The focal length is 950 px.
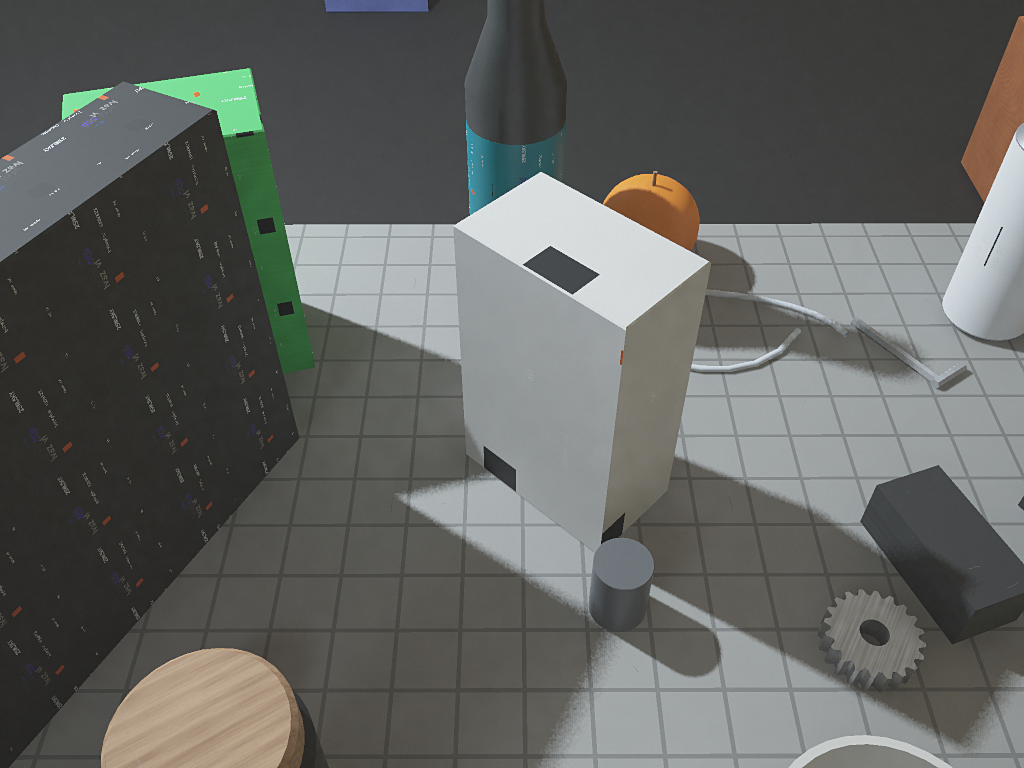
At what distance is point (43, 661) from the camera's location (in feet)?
1.361

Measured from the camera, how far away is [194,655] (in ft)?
0.980

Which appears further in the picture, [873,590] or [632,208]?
[632,208]

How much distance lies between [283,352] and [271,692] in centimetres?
31.0

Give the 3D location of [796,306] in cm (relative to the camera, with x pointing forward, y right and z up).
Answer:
(62.1, 18.6, 5.1)

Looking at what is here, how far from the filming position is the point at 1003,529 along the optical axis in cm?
50.5

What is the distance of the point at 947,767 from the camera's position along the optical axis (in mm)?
307

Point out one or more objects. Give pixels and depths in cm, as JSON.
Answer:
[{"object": "box", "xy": [574, 353], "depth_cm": 41.0}, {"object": "block", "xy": [946, 553], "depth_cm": 45.7}]

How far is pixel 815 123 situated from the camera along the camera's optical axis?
1.951m

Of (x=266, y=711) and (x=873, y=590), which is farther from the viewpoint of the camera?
(x=873, y=590)

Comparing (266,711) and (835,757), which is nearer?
(266,711)

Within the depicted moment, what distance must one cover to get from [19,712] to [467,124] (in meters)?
0.383

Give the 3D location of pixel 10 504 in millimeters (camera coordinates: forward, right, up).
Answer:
(367, -193, -46)

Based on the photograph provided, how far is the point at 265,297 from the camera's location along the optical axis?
1.767 ft

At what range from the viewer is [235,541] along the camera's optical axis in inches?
19.70

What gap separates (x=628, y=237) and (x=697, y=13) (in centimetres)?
208.6

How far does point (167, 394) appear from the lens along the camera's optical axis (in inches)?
16.88

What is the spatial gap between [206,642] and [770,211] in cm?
149.4
